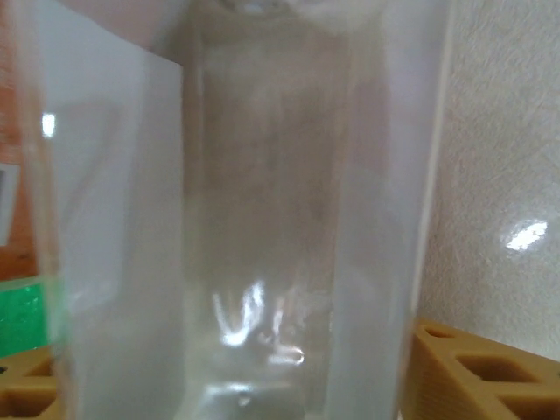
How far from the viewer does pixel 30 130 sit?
0.326ft

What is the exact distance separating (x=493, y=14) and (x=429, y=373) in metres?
0.079

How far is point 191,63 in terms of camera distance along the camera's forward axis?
0.304 feet

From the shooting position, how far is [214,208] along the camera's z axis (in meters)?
0.101

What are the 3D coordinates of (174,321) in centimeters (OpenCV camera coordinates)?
(-3.3, 3.6, 10.8)

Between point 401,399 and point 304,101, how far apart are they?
0.257ft

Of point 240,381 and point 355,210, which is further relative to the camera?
point 240,381

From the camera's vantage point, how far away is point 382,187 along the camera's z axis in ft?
0.291

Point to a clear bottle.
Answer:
(289, 219)

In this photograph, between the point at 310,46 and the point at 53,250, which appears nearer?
the point at 310,46

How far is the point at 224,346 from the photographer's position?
112 millimetres

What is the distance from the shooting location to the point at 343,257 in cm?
9.7

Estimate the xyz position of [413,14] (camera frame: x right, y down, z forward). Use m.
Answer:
(0.031, -0.045, 0.079)

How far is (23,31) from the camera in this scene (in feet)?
0.315

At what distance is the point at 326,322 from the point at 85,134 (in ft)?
0.285

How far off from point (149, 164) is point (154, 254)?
0.085 feet

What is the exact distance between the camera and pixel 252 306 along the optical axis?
0.349 feet
